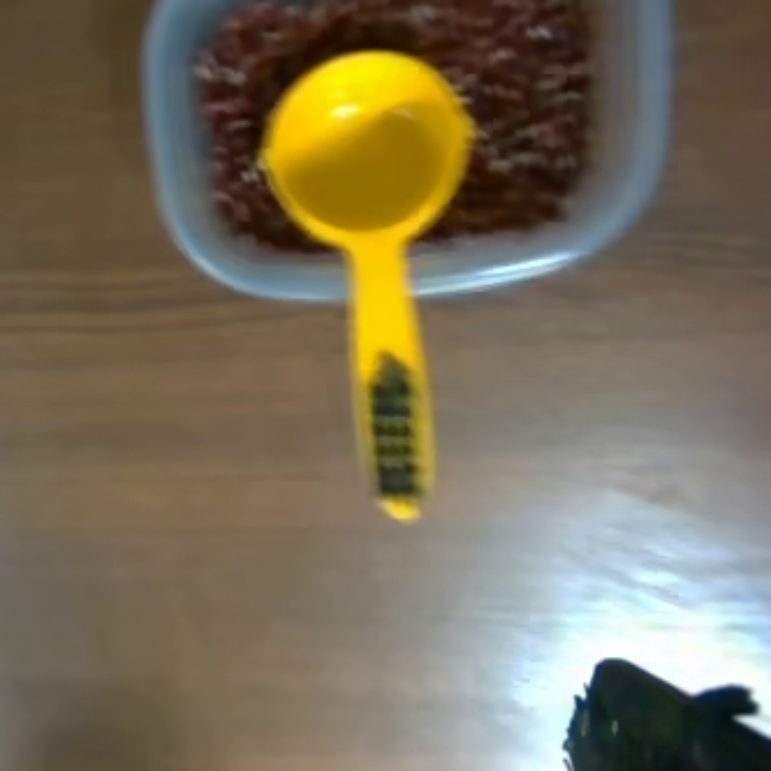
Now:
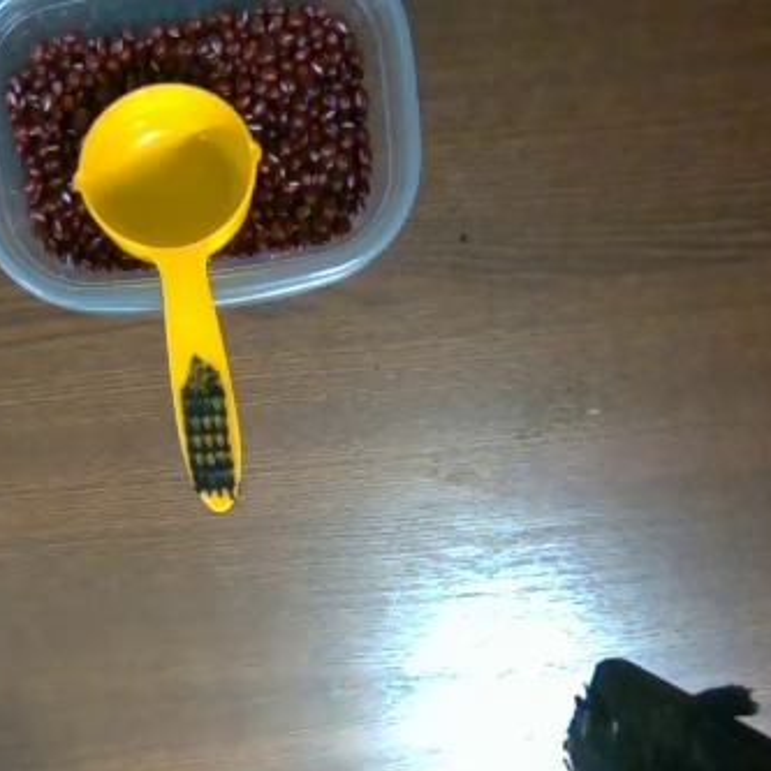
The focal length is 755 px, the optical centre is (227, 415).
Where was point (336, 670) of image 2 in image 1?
[500, 691]
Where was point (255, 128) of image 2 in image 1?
[466, 100]
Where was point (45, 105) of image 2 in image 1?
[235, 78]
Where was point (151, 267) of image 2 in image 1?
[338, 252]
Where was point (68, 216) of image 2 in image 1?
[252, 196]
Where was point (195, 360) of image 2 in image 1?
[383, 354]
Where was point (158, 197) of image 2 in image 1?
[350, 177]
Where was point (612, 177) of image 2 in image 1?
out of view
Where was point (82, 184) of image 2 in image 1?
[269, 161]
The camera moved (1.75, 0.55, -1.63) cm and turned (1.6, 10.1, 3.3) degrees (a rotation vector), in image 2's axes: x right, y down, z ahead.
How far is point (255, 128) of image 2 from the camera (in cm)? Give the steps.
In image 1: (466, 100)
Lens distortion: small
Without the rotation = (466, 100) rotated by (-1.6, -10.1, -3.3) degrees = (307, 127)
Disparity in x = 307 − 255 = 52 px
Pixels from centre = 307 − 227 = 80 px
Depth = (focal length × move right − pixels from centre × move ahead) ÷ disparity = (755 × 1.75 − 80 × (-1.63)) ÷ 52 = (1321.25 − (-130.4)) ÷ 52 = 1451.65 ÷ 52 = 27.9 cm
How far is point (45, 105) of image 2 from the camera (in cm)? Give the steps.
In image 1: (235, 78)
Lens distortion: small
Without the rotation = (235, 78) rotated by (-1.6, -10.1, -3.3) degrees = (82, 102)
Disparity in x = 82 − 45 = 37 px
Pixels from centre = 82 − 227 = -145 px
Depth = (focal length × move right − pixels from centre × move ahead) ÷ disparity = (755 × 1.75 − (-145) × (-1.63)) ÷ 37 = (1321.25 − 236.35) ÷ 37 = 1084.9 ÷ 37 = 29.3 cm
